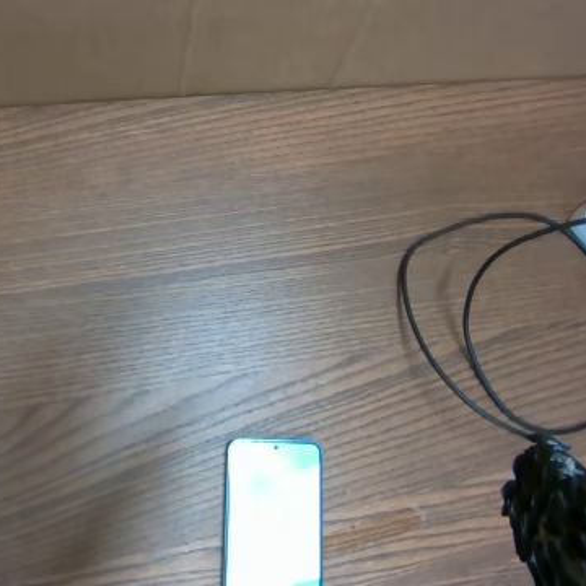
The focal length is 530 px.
Along the approach axis, how far is the phone at (274, 479) ahead of the jaws, in millimeters? A rough figure will do.

235 millimetres in the pointing direction.

Whether the phone at (274, 479) is to the gripper's right.

yes

